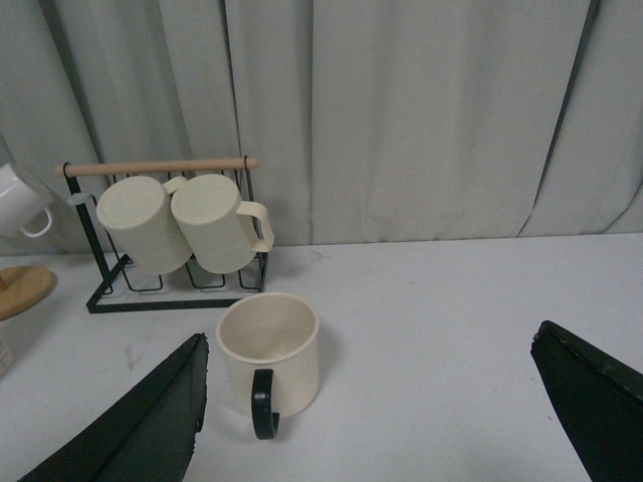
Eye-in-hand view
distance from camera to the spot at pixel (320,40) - 442 mm
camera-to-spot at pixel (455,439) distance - 353 mm
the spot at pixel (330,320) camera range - 495 mm
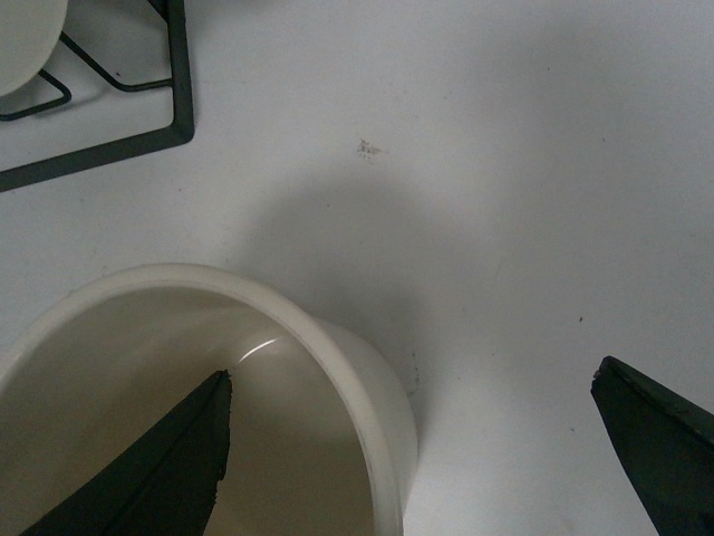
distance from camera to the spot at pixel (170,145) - 197 mm
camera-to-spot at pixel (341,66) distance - 190 mm
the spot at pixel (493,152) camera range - 170 mm
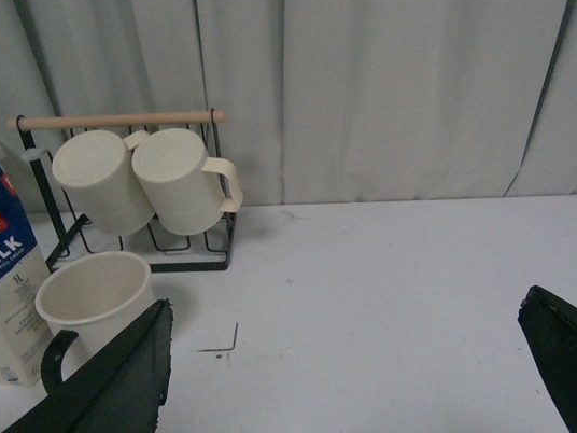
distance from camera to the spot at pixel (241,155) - 582 mm
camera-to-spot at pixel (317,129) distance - 556 mm
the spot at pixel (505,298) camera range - 469 mm
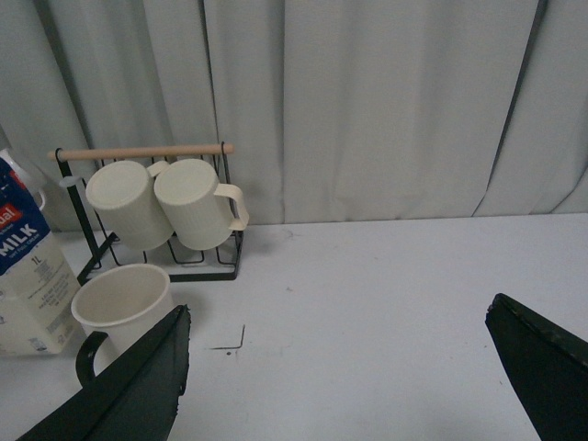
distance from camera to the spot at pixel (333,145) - 544 mm
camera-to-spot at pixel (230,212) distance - 476 mm
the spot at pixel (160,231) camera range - 465 mm
